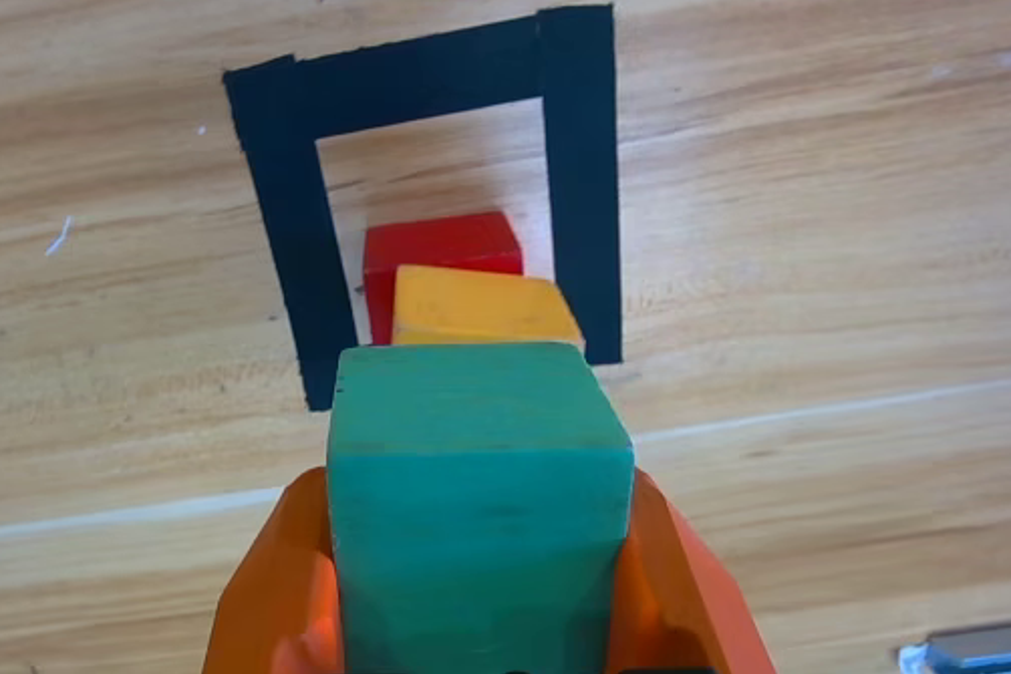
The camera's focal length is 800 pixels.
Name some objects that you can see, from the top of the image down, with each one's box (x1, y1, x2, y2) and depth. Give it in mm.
1. red block: [363, 211, 524, 346]; 204 mm
2. yellow block: [393, 266, 584, 348]; 174 mm

